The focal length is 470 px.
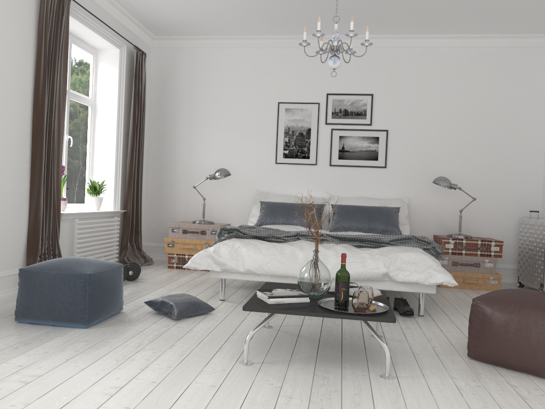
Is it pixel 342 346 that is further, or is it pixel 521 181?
pixel 521 181

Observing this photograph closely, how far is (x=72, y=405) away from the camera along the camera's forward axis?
6.53ft

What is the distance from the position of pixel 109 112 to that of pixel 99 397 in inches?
169

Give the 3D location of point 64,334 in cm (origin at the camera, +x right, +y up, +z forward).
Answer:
(-130, -81, 294)

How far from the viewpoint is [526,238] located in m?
5.38

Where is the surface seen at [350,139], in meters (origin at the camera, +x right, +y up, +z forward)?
(1.01, 0.83, 6.09)

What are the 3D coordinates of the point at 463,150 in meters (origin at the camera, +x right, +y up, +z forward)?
(2.38, 0.67, 5.89)

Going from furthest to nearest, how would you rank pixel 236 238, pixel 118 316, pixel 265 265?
1. pixel 236 238
2. pixel 265 265
3. pixel 118 316

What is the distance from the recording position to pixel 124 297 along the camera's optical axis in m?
4.04

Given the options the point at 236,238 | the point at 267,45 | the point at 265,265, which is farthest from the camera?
the point at 267,45

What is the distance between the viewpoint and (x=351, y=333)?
129 inches

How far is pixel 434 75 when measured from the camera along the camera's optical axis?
19.5ft

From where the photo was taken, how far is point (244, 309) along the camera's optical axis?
2548mm

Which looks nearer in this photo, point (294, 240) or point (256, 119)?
point (294, 240)

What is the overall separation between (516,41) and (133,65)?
475 centimetres

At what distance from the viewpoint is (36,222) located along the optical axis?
4110mm

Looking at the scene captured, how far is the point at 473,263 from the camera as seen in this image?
5200 mm

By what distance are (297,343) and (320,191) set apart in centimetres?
337

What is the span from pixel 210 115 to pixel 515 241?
4212 millimetres

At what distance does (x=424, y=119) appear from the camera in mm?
5959

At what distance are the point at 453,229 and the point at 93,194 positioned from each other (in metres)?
4.38

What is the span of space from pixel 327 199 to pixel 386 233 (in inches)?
39.0
